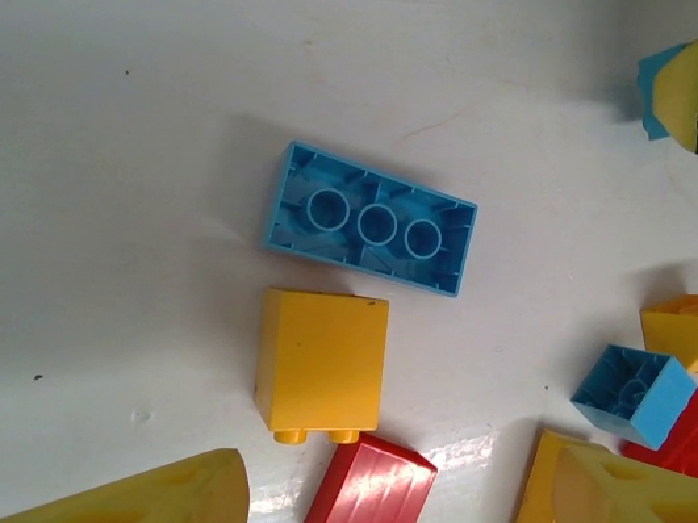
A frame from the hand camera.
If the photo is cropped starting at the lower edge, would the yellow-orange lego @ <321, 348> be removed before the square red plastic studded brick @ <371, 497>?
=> no
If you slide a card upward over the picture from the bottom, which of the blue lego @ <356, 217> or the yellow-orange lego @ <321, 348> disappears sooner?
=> the yellow-orange lego
